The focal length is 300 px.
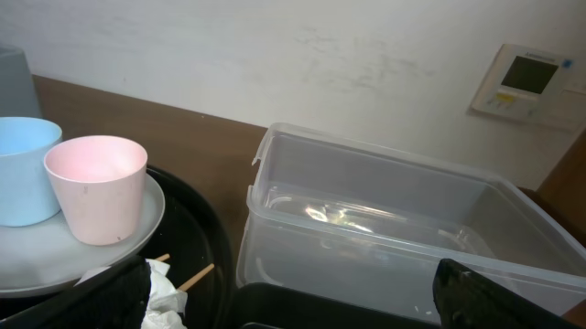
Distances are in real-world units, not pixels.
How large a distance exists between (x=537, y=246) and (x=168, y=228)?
1.319ft

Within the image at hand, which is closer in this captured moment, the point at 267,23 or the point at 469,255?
the point at 469,255

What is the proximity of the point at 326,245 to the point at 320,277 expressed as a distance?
0.04 meters

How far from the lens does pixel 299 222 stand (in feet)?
0.74

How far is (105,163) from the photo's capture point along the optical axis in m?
0.29

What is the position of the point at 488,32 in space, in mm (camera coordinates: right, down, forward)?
(346, -230, 514)

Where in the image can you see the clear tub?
[366, 210]

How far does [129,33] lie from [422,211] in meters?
0.61

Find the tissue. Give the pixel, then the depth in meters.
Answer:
(165, 292), 0.209 meters

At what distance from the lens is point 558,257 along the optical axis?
29.7 cm

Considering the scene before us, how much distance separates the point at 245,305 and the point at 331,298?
3.10 inches

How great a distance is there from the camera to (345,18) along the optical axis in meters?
0.52

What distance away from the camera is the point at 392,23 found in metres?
0.52

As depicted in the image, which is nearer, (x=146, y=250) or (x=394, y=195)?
(x=146, y=250)

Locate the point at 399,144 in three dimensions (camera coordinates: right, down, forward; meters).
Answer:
(0.233, -0.040, 0.632)

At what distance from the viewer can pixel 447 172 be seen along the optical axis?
0.39 m

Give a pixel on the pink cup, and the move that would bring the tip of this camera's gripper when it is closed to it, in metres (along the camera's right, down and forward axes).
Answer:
(96, 183), offset (-0.154, -0.019, 0.140)

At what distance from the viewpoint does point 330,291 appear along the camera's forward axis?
26.7cm

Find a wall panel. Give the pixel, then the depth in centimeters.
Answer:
(526,82), 54.8 centimeters

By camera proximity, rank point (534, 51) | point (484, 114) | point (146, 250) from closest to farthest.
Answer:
point (146, 250) < point (534, 51) < point (484, 114)

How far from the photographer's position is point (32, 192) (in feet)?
0.86
